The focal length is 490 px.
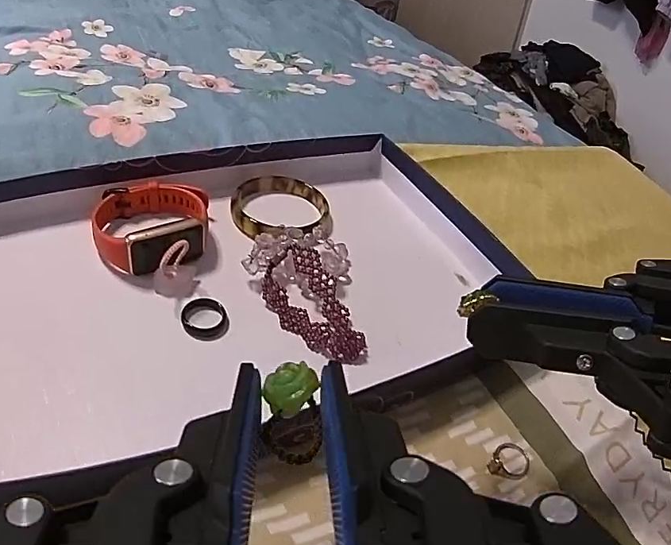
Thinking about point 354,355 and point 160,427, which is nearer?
point 160,427

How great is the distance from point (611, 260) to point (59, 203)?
0.395 meters

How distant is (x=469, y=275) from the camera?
0.972ft

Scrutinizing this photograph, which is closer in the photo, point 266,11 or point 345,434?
point 345,434

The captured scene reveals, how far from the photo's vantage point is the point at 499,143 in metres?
0.677

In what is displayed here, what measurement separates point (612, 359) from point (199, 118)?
50.3 centimetres

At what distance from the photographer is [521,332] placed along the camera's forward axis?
0.465ft

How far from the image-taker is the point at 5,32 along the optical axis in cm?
59.5

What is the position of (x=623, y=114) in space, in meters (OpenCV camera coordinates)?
(1.051, -0.549, 1.472)

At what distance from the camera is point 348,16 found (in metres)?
1.097

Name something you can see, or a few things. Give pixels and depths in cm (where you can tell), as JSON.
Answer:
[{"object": "bangle", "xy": [281, 210]}, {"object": "gold ring", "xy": [510, 458]}, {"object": "purple bead bracelet", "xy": [315, 304]}, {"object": "green rose", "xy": [285, 386], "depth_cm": 12.3}, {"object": "pink ring", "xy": [177, 280]}, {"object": "black ring", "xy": [205, 318]}]

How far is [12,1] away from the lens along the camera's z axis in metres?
0.748

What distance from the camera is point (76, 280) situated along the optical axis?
0.751 ft

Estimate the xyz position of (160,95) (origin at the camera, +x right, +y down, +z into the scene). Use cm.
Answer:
(-21.2, -21.6, 54.2)

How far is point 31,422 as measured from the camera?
0.167 metres

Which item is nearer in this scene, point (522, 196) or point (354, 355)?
point (354, 355)

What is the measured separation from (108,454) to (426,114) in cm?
64.7

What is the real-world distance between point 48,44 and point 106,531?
751mm
